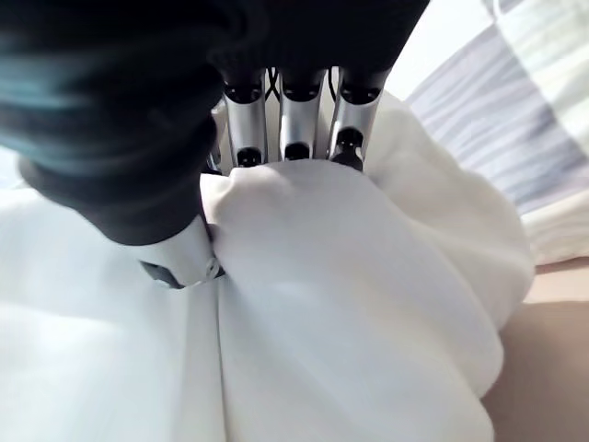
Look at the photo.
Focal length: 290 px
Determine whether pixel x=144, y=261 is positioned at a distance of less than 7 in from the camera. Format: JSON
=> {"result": true}
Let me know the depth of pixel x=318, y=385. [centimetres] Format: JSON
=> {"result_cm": 9.5}
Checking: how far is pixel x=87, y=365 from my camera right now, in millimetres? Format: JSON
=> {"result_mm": 111}
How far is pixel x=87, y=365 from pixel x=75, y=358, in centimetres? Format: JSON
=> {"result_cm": 0.8}
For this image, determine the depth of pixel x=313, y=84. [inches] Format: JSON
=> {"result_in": 4.2}
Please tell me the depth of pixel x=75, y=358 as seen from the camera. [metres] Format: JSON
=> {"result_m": 0.115}
